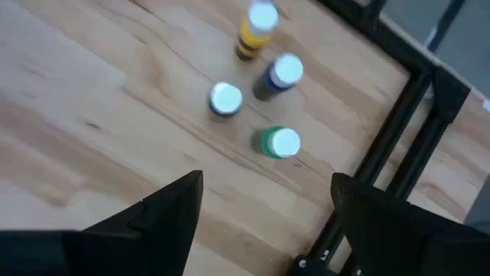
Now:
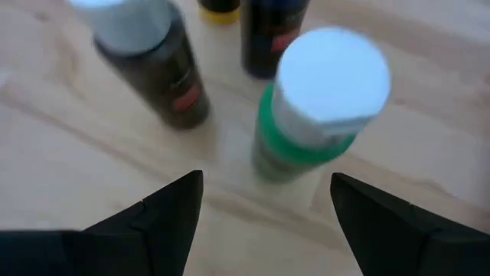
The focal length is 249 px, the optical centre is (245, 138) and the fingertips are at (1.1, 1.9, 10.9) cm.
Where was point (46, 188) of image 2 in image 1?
[149, 144]
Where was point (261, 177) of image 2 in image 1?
[253, 149]
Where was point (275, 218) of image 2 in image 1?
[258, 169]
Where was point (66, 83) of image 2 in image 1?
[156, 86]
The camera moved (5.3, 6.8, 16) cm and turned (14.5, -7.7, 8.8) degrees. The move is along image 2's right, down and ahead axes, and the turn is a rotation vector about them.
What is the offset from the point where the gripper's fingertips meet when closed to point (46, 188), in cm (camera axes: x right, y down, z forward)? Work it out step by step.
Same point in image 1: (149, 144)
Lens distortion: small
With the camera's turn undone = (149, 144) rotated by (-14.5, 7.7, -8.8) degrees = (189, 219)
Disparity in x = 189 − 46 = 143 px
Pixels from centre = 189 − 245 = -56 px
Depth = (focal length × move right − pixels from centre × move ahead) ÷ disparity = (249 × 5.3 − (-56) × 16) ÷ 143 = (1319.7 − (-896)) ÷ 143 = 2215.7 ÷ 143 = 15.5 cm
Right of the camera ≈ -12.6 cm
Down from the camera ≈ 3.1 cm
Offset = (right, down, depth) − fingertips = (-12.6, 3.1, 15.5) − (1.1, 1.9, 10.9) = (-13.7, 1.2, 4.6) cm
Between the fingers? no
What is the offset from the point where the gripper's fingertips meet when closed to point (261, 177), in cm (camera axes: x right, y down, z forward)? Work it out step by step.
Same point in image 1: (253, 149)
Lens distortion: small
With the camera's turn undone = (253, 149) rotated by (-14.5, 7.7, -8.8) degrees = (295, 211)
Disparity in x = 295 − 261 = 34 px
Pixels from centre = 295 − 245 = 50 px
Depth = (focal length × move right − pixels from centre × move ahead) ÷ disparity = (249 × 5.3 − 50 × 16) ÷ 34 = (1319.7 − 800) ÷ 34 = 519.7 ÷ 34 = 15.3 cm
Right of the camera = (x − centre x) × depth ÷ focal length = (261 − 245) × 15.3 ÷ 249 = 1.0 cm
Down from the camera = (y − centre y) × depth ÷ focal length = (177 − 138) × 15.3 ÷ 249 = 2.4 cm
Offset = (right, down, depth) − fingertips = (1.0, 2.4, 15.3) − (1.1, 1.9, 10.9) = (-0.1, 0.5, 4.4) cm
Between the fingers? no
